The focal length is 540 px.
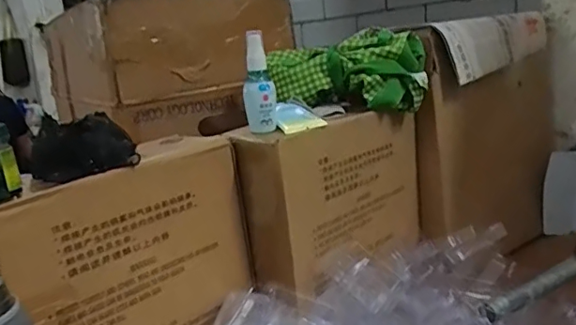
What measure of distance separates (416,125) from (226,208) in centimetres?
31.9

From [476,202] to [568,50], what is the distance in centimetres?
34.7

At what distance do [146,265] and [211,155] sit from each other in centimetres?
14.3

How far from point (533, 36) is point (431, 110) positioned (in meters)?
0.270

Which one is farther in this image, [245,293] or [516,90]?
[516,90]

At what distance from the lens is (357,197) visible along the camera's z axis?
2.361 ft

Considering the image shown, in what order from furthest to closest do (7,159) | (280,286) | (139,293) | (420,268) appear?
(420,268)
(280,286)
(139,293)
(7,159)

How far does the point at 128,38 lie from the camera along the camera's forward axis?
0.793 metres

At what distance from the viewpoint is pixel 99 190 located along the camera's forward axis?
532 mm

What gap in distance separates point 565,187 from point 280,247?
0.588 meters

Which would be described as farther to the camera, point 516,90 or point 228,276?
point 516,90

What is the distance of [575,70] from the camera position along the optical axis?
96.4 centimetres

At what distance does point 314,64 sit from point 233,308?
34.5cm

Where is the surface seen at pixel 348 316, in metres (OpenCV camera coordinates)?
(0.073, 0.185, 0.654)

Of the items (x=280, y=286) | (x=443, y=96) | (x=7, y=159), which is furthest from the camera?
(x=443, y=96)

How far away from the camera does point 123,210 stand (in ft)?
1.804

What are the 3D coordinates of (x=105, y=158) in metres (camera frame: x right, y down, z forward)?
(-0.185, -0.004, 0.549)

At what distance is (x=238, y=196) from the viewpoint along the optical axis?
2.156 ft

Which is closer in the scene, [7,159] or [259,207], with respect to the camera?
[7,159]

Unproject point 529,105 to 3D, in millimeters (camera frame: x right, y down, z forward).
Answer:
(426, -100, 957)

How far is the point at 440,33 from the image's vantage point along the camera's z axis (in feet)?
2.468

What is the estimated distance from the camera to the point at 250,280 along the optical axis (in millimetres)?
666

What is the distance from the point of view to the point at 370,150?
72.8 cm
